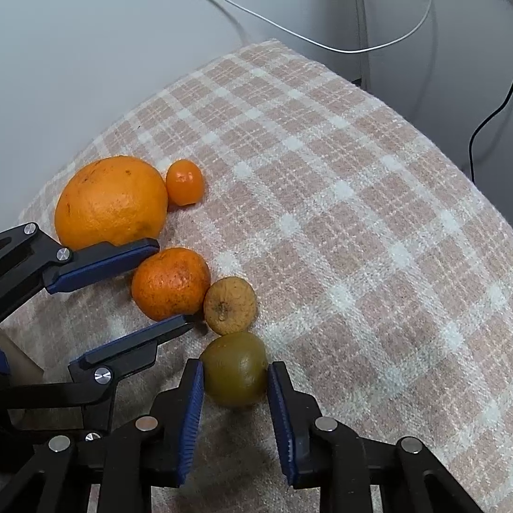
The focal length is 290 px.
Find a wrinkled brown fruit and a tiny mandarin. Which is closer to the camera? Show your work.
Wrinkled brown fruit: pixel (230, 305), depth ~ 12.9 cm
Tiny mandarin: pixel (184, 182), depth ~ 15.9 cm
Compare the depths: 12.9 < 15.9
Closer to the camera: wrinkled brown fruit
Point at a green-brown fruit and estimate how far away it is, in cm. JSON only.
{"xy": [236, 380], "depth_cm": 11.8}
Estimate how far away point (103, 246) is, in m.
0.13
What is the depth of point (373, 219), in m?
0.14
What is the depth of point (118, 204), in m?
0.14
